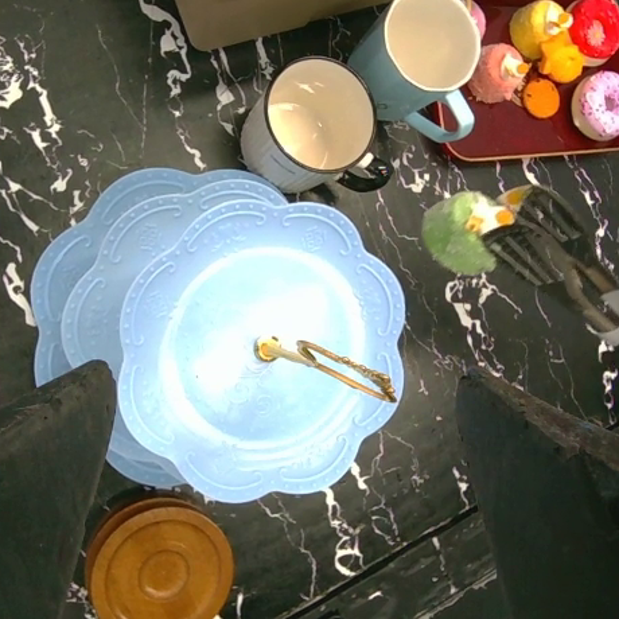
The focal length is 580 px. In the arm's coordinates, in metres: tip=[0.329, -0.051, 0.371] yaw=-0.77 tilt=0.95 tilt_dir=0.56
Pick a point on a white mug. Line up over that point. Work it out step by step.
White mug: pixel (308, 128)
Spot straight below the gripper: (193, 346)
Gap right in the picture ≈ 0.101 m
Gap up in the picture ≈ 0.154 m
Picture right, in the arm's axes = (cos(yaw), sin(yaw)) = (cos(-0.77), sin(-0.77)) = (0.718, -0.696)
Picture up, in the arm's axes = (-sin(yaw), cos(yaw)) = (0.696, 0.718)
Move = gap right × picture right + gap up × picture up = 0.101 × (0.718, -0.696) + 0.154 × (0.696, 0.718) = (0.180, 0.040) m
New position = tip + move = (0.329, -0.051) + (0.180, 0.040) = (0.509, -0.011) m
Length of the move = √(0.180² + 0.040²) = 0.184 m
Lined up to begin with (within 0.02 m)? 0.184 ≥ 0.02, so no
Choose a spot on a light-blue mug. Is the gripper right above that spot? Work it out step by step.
Light-blue mug: pixel (415, 57)
Spot straight below the gripper: (193, 346)
Gap right in the picture ≈ 0.182 m
Gap up in the picture ≈ 0.214 m
Picture right, in the arm's axes = (cos(yaw), sin(yaw)) = (cos(-0.77), sin(-0.77)) = (0.718, -0.696)
Picture up, in the arm's axes = (-sin(yaw), cos(yaw)) = (0.696, 0.718)
Move = gap right × picture right + gap up × picture up = 0.182 × (0.718, -0.696) + 0.214 × (0.696, 0.718) = (0.280, 0.027) m
New position = tip + move = (0.329, -0.051) + (0.280, 0.027) = (0.609, -0.024) m
Length of the move = √(0.280² + 0.027²) = 0.281 m
Lined up (within 0.02 m)? 0.281 ≥ 0.02, so no
